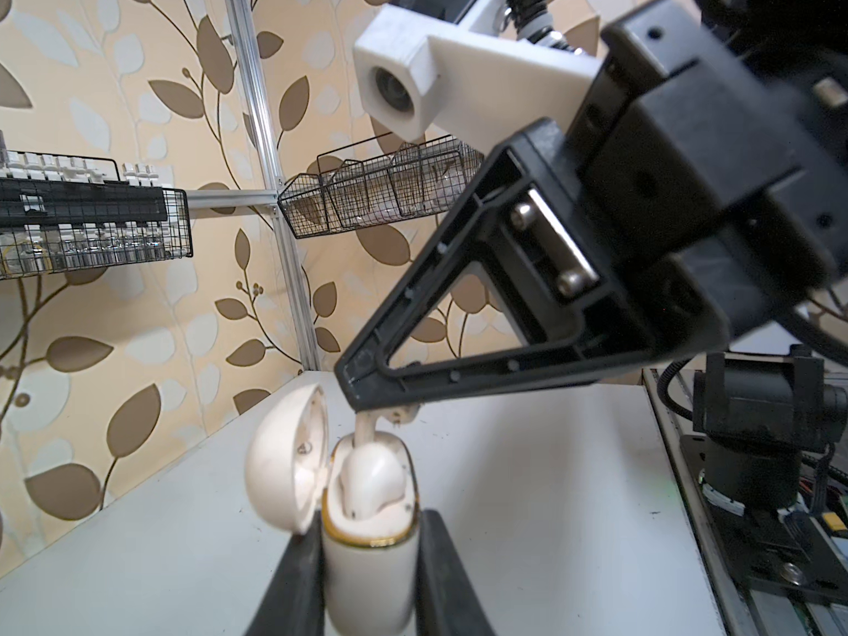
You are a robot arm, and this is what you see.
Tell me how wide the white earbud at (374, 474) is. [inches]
0.6 in
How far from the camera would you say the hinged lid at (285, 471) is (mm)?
76 mm
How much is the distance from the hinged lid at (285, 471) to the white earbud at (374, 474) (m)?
0.019 m
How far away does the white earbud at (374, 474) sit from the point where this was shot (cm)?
8.0 cm
